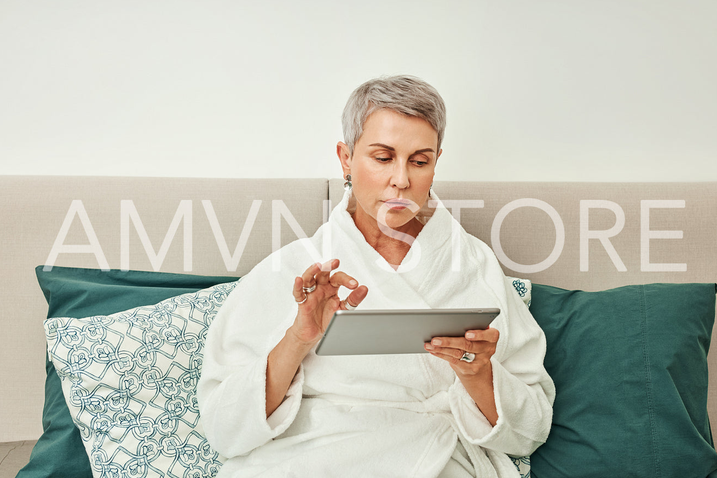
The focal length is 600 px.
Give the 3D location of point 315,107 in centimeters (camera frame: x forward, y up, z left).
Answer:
(197, 43, 14)

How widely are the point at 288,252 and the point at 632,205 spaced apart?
1039 millimetres

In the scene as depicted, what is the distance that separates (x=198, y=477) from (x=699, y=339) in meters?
1.28

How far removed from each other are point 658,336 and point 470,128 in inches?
34.2

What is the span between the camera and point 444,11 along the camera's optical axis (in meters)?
1.96

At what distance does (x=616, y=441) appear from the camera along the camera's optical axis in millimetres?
1410

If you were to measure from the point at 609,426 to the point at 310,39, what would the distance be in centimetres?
143

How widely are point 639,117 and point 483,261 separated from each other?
2.83 feet

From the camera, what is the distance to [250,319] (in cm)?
138

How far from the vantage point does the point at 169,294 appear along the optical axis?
1.60 metres

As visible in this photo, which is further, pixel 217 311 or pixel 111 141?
pixel 111 141

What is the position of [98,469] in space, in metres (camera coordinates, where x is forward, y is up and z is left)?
(1.39, -0.53, 0.59)

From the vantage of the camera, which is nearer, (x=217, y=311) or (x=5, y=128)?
(x=217, y=311)

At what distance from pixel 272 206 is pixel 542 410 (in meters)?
0.93

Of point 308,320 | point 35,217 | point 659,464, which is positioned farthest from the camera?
point 35,217

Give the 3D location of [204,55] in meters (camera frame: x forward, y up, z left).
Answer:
(1.95, 0.59, 0.49)

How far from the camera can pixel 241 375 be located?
4.23 feet

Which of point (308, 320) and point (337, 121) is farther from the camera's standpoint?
point (337, 121)

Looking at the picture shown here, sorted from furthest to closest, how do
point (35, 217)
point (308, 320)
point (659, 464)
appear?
point (35, 217), point (659, 464), point (308, 320)

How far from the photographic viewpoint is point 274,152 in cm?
196

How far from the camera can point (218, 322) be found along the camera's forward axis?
54.7 inches

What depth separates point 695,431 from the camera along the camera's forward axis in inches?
56.0

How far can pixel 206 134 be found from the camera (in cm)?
196
